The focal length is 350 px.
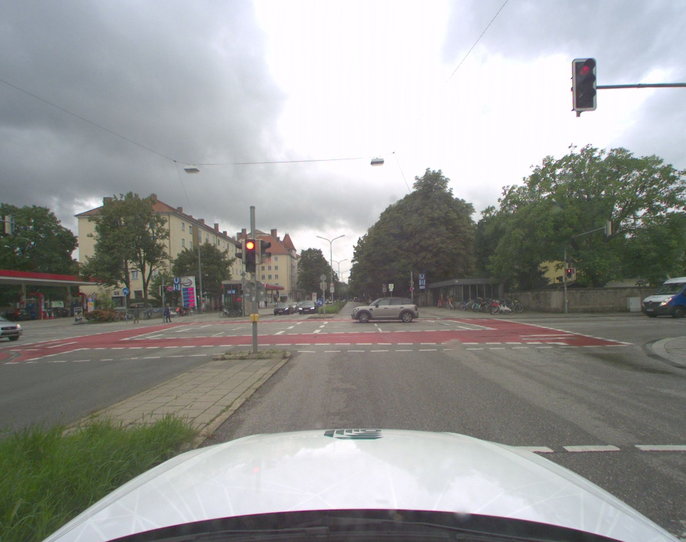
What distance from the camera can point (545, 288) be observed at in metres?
28.6

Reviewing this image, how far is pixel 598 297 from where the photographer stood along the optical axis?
25.9 m

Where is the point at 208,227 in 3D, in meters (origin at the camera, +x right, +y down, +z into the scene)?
(-30.03, -9.40, 80.04)

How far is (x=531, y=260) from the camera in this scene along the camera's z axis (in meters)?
28.5

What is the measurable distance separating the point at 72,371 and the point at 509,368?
10.4m

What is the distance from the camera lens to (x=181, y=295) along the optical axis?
46015 millimetres

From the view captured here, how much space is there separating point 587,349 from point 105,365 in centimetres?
1315

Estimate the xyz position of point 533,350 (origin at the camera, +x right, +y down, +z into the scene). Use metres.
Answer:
(5.25, 2.18, 9.41)

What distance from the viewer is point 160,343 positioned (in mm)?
13730

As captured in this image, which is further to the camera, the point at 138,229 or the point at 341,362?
the point at 138,229

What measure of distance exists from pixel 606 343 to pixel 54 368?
1573 centimetres

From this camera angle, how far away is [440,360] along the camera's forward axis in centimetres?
836

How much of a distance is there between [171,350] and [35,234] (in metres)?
64.3

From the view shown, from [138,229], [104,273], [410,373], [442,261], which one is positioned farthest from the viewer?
[442,261]

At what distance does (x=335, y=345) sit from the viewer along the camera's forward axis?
11.3 metres

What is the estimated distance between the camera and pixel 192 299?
151ft

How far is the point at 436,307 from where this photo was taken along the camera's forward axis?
136 ft

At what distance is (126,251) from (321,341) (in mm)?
34719

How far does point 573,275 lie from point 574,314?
279 cm

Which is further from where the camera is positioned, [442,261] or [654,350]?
[442,261]

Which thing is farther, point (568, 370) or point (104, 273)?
point (104, 273)

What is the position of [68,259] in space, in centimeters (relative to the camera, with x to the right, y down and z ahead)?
(-5094, -194, 6629)

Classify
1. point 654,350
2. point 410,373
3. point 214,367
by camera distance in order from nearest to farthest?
point 410,373 < point 214,367 < point 654,350
